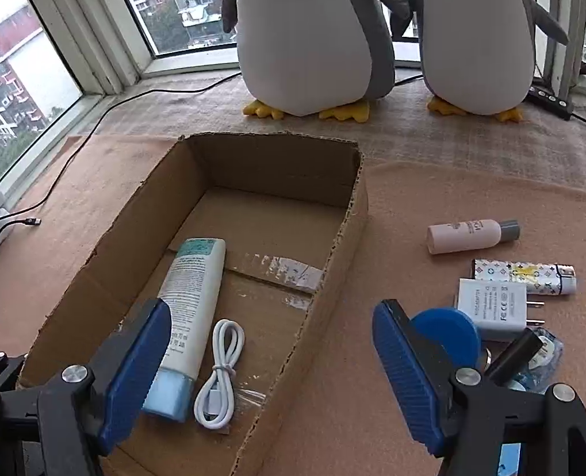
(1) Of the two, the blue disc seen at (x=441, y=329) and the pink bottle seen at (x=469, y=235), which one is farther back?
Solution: The pink bottle
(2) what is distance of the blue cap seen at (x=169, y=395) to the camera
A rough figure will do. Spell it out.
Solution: One hundred ninety millimetres
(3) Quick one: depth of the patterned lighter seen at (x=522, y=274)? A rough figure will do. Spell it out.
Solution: Two hundred four millimetres
